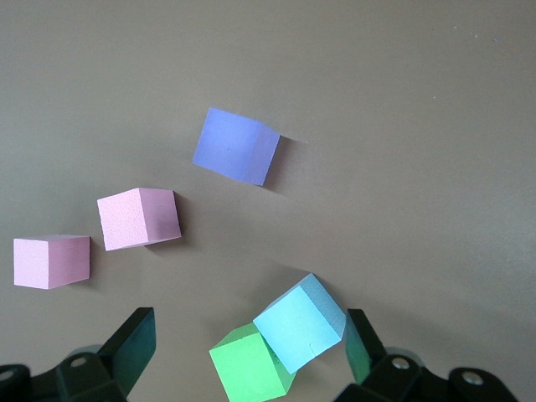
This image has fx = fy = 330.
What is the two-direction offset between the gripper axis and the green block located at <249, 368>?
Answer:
Left: 10 millimeters, then down: 108 millimeters
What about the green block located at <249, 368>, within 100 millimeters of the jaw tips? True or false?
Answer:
False
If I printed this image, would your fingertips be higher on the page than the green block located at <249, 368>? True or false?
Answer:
True
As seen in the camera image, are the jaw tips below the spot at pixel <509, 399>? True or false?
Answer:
False
